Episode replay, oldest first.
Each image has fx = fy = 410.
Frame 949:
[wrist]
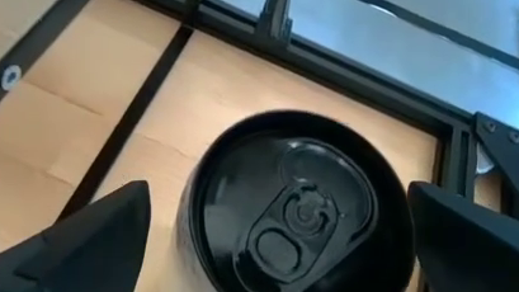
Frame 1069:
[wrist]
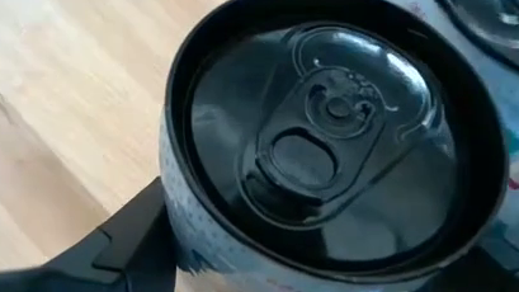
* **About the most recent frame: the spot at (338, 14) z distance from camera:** 87 millimeters
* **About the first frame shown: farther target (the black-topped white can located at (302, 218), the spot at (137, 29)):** the spot at (137, 29)
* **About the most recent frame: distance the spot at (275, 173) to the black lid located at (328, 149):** 11 millimeters
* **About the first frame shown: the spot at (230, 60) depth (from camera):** 303 millimeters
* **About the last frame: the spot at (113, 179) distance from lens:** 211 millimeters
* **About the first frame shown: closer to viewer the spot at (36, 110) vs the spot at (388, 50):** the spot at (36, 110)
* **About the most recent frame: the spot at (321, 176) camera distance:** 73 millimeters
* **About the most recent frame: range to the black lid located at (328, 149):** 75 millimeters
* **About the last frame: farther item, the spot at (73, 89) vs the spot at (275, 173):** the spot at (73, 89)
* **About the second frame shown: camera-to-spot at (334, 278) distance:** 66 millimeters
